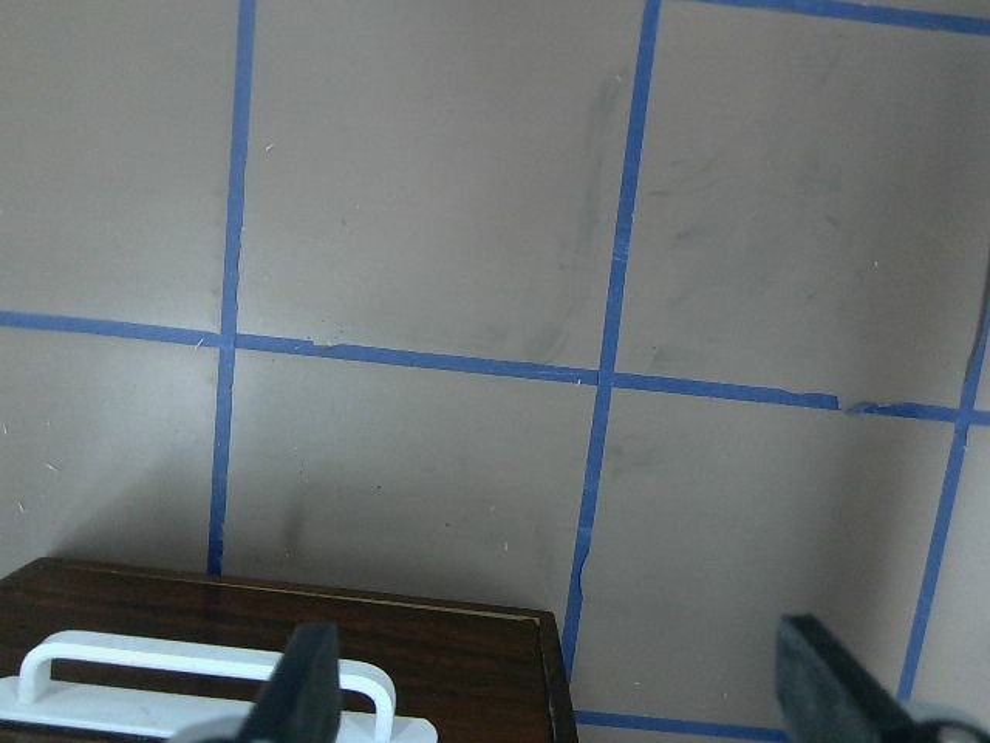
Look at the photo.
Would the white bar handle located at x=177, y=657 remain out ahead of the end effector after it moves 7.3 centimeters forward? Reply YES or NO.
YES.

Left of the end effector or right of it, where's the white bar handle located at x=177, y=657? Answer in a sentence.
In the photo, the white bar handle located at x=177, y=657 is found to the left of the gripper.

